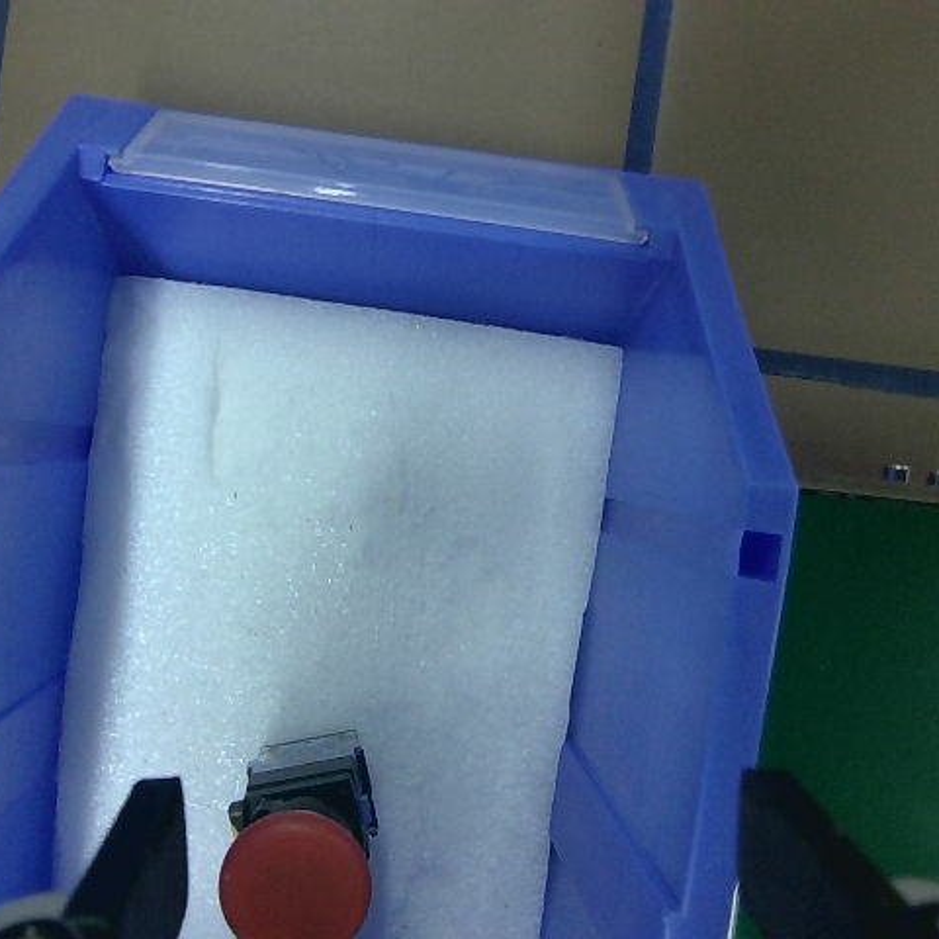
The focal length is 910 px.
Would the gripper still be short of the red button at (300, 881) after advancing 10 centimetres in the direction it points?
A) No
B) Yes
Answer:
A
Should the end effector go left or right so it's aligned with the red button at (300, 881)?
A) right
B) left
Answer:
B
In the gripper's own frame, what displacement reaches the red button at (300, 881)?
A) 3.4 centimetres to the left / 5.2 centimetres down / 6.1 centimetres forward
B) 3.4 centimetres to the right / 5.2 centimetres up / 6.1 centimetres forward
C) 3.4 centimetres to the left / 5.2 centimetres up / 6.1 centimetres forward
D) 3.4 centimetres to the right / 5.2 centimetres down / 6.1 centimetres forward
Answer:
A
